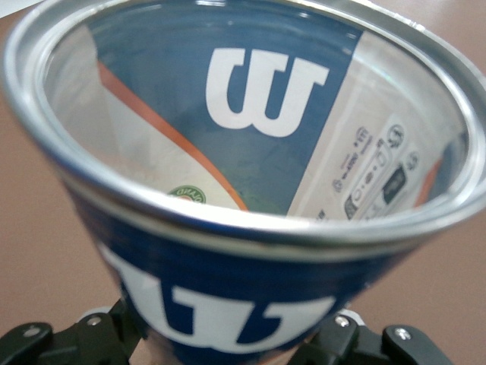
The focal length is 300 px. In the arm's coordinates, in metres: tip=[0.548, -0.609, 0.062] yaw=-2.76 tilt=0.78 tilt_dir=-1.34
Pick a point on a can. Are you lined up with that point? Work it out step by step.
Can: pixel (236, 190)
Where the gripper would land if lowered straight down: (219, 325)
Gap right in the picture ≈ 0.004 m
Gap up in the picture ≈ 0.065 m
Picture right, in the arm's axes = (cos(yaw), sin(yaw)) = (cos(-2.76), sin(-2.76)) = (-0.928, -0.372)
Picture up, in the arm's axes = (-sin(yaw), cos(yaw)) = (0.372, -0.928)
Move = gap right * picture right + gap up * picture up = 0.004 * (-0.928, -0.372) + 0.065 * (0.372, -0.928) = (0.020, -0.062) m
New position = tip + move = (0.548, -0.609) + (0.020, -0.062) = (0.568, -0.671) m
Length of the move = sqrt(0.020^2 + (-0.062)^2) = 0.065 m
Lined up (within 0.02 m)? 0.065 >= 0.02, so no
